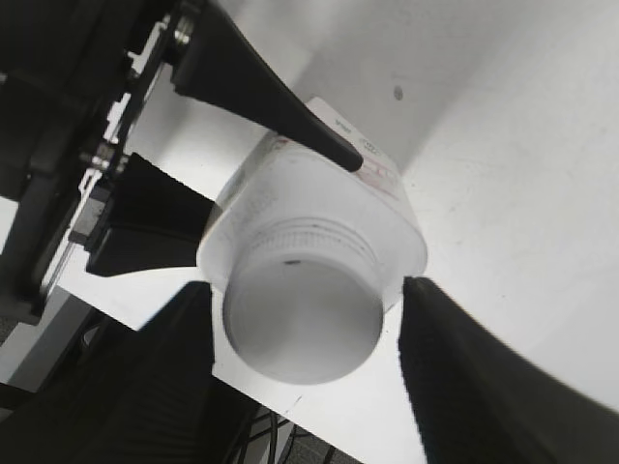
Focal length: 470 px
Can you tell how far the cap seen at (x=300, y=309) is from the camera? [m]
Approx. 0.111 metres
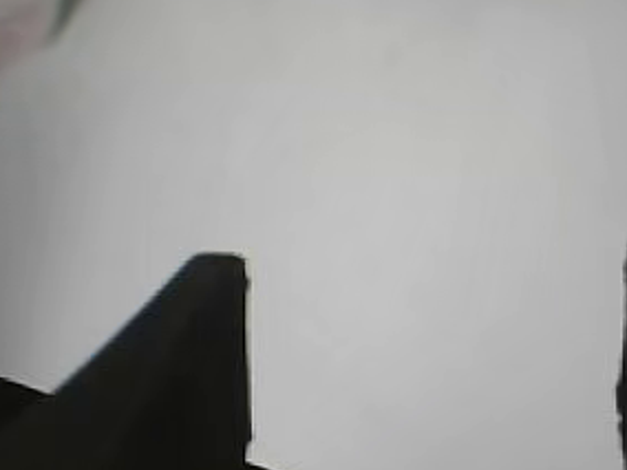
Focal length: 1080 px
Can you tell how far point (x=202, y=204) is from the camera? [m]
Approx. 0.325 metres
